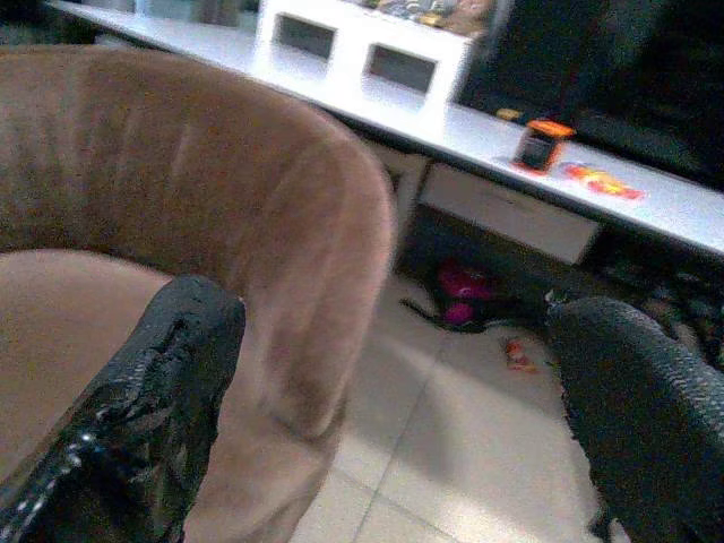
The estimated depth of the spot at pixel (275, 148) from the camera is 764 mm.
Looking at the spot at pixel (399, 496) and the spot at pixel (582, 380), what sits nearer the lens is the spot at pixel (582, 380).
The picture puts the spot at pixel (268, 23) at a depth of 1508 mm.
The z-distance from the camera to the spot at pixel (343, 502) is 953 mm.
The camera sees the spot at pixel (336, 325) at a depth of 568 mm.
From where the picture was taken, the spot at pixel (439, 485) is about 1045 mm away.
